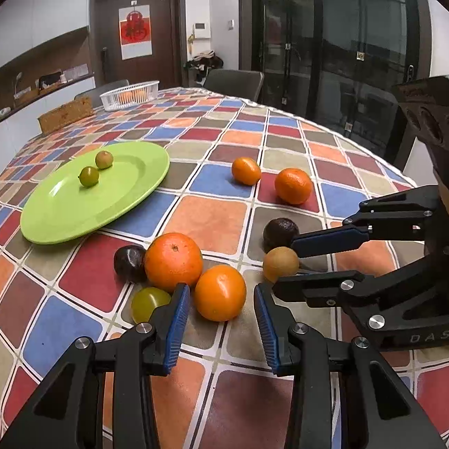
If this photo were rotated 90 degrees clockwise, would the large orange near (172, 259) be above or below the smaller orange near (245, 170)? above
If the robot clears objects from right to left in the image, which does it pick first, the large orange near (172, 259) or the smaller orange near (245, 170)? the smaller orange
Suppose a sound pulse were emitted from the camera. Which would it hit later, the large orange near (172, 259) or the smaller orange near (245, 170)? the smaller orange
